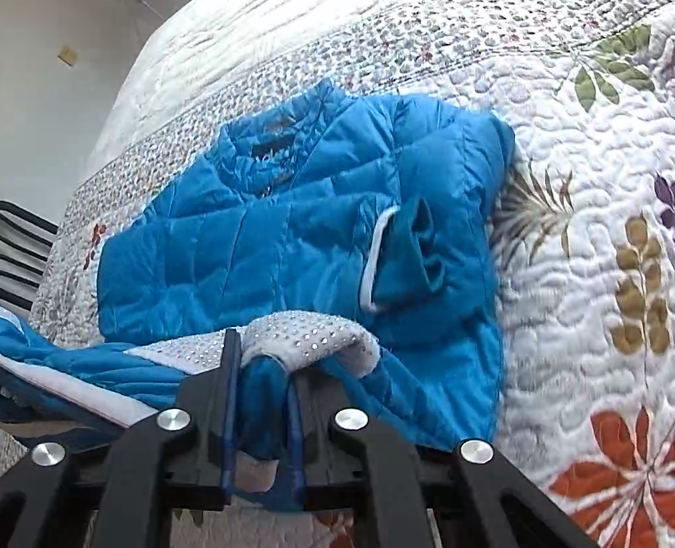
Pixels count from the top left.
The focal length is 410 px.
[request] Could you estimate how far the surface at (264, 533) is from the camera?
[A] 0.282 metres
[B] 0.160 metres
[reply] [A] 0.282 metres
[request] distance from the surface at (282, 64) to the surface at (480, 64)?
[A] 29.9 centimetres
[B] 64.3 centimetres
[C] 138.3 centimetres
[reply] [A] 29.9 centimetres
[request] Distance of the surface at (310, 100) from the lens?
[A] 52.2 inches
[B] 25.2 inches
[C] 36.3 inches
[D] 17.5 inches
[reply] [D] 17.5 inches
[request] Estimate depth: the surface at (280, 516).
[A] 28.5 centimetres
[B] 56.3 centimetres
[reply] [A] 28.5 centimetres
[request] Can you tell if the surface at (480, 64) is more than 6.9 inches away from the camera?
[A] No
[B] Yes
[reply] [B] Yes
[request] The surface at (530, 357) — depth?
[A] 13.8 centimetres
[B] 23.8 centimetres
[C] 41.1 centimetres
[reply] [B] 23.8 centimetres
